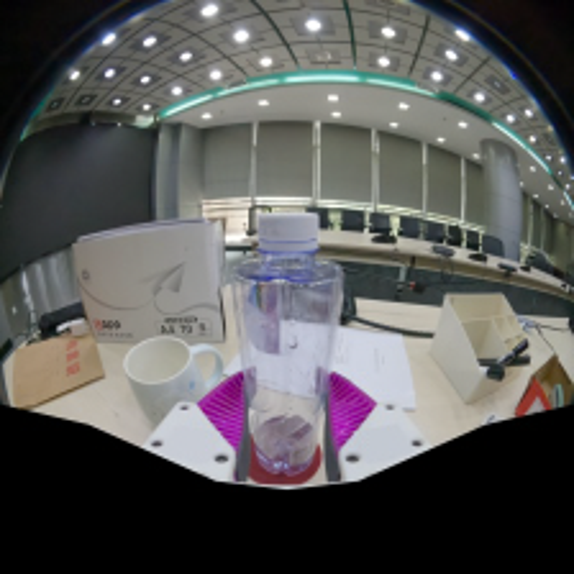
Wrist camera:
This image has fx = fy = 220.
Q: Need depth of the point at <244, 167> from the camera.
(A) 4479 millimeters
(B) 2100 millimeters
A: (A) 4479 millimeters
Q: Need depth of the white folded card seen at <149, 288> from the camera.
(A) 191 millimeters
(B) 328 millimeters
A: (B) 328 millimeters
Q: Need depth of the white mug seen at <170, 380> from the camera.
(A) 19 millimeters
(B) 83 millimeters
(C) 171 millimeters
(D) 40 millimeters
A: (C) 171 millimeters
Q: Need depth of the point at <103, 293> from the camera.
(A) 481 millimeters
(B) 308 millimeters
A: (B) 308 millimeters
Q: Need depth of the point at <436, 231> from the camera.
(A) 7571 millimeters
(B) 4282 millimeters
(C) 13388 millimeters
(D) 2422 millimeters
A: (B) 4282 millimeters
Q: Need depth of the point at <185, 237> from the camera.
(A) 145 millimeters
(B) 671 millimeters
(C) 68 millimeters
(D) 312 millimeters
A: (D) 312 millimeters
